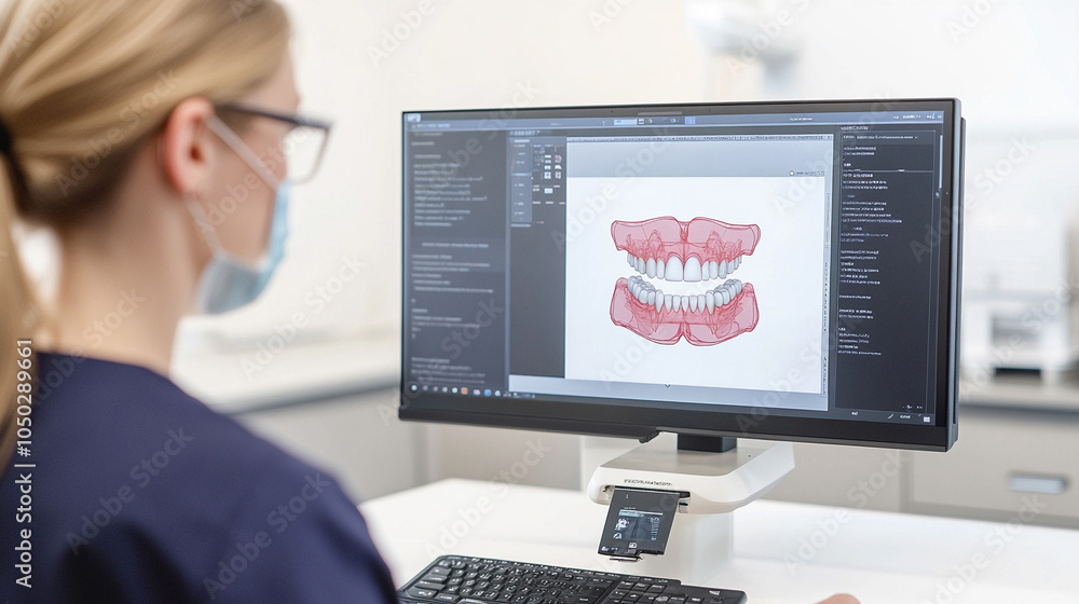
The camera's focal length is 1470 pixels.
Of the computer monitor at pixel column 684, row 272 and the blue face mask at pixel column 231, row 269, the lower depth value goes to the blue face mask.
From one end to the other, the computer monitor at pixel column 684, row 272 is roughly 0.475 metres.
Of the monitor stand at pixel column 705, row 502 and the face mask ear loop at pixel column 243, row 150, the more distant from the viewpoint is the monitor stand.
